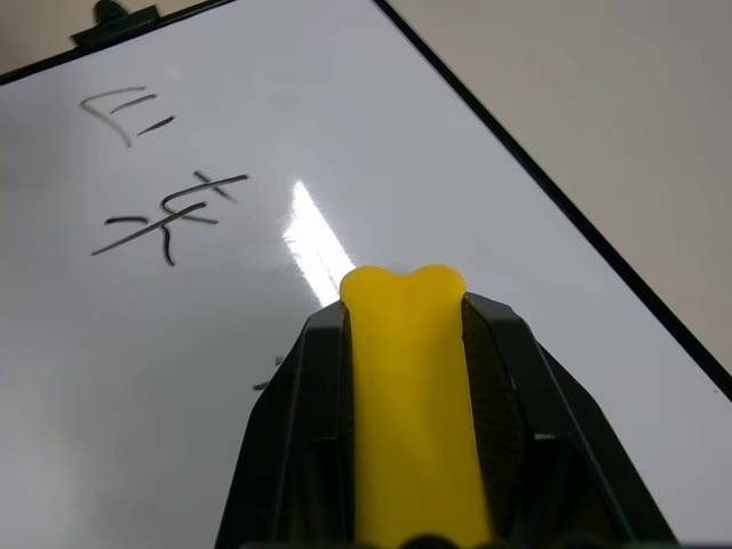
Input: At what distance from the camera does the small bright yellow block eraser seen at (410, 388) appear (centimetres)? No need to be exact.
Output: About 9 centimeters.
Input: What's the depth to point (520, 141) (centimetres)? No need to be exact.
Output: About 16 centimeters.
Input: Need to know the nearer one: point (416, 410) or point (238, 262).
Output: Point (416, 410).
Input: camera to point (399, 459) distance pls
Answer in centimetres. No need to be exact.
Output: About 8 centimeters.
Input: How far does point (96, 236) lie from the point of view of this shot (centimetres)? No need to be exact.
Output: About 14 centimeters.
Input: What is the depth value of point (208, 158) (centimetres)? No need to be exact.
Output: About 15 centimeters.
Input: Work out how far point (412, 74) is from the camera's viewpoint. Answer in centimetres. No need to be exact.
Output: About 16 centimeters.
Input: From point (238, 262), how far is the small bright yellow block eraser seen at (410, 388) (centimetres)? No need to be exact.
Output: About 7 centimeters.
